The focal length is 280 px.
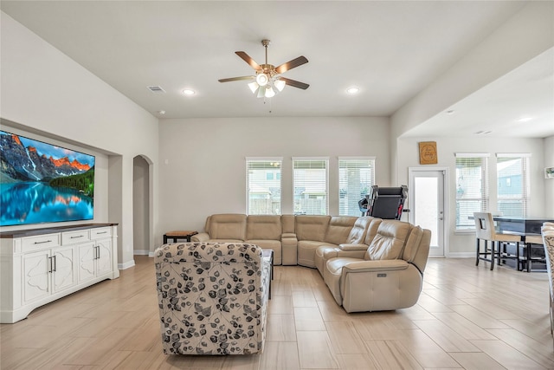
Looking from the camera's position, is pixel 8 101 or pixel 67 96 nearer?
pixel 8 101

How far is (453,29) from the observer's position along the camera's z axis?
3.15 metres

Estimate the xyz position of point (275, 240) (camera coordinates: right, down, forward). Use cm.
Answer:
(-3, 116, 592)

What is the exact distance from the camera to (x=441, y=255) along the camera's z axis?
6.38 m

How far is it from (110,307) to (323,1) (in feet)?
13.5

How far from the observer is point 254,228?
6.10 meters

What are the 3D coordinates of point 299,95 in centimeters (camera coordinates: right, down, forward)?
(42, -164, 523)

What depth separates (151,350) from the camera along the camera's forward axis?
240 cm

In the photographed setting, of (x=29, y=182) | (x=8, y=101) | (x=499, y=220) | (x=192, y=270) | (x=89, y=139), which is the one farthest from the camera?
(x=499, y=220)

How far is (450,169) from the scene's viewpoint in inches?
252

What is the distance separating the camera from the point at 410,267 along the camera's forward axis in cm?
320

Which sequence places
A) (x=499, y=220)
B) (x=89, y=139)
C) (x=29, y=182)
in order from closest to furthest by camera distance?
(x=29, y=182) < (x=89, y=139) < (x=499, y=220)

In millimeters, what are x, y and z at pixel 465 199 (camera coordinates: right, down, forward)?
(4272, 334, 6441)

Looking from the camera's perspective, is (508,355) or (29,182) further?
(29,182)

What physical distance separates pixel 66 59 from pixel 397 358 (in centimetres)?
510

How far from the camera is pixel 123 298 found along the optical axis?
3707mm

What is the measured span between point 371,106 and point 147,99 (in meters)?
4.46

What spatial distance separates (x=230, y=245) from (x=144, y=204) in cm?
549

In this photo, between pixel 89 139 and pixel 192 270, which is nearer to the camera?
pixel 192 270

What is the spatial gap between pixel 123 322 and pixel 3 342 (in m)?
0.95

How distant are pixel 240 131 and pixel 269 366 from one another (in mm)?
5305

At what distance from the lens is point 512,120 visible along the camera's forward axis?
5105 mm

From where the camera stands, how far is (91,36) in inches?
131
